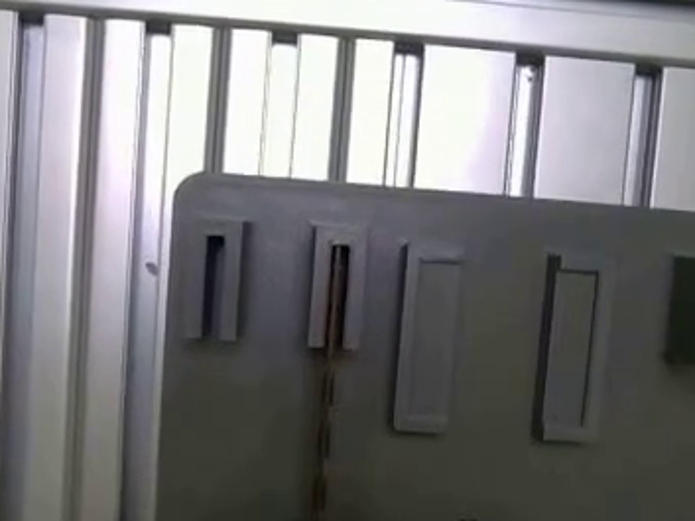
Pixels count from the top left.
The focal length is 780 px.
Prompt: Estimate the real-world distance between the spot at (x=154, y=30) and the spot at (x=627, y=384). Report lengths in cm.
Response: 18.9

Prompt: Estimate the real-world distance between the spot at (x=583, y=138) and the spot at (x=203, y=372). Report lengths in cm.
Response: 14.4

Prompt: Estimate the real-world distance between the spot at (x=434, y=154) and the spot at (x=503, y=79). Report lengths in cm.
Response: 3.3

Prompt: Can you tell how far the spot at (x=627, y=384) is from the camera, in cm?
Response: 25.2

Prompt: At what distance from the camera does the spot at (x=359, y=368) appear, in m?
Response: 0.245

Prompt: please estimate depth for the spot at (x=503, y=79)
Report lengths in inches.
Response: 10.0

